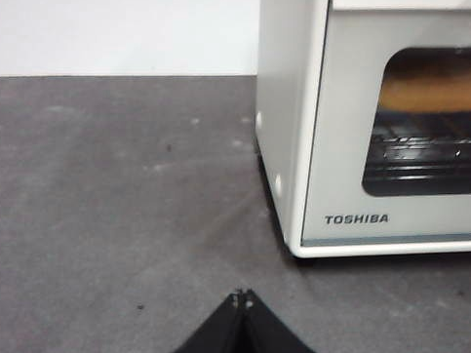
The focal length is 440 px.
the cream-white boxy oven lateral displacement from the fingertips:
right 8.9 cm
up/down move to align with the cream-white boxy oven (tool frame):
up 4.4 cm
the cream-white boxy oven ahead of fingertips along the tool axis:
13.8 cm
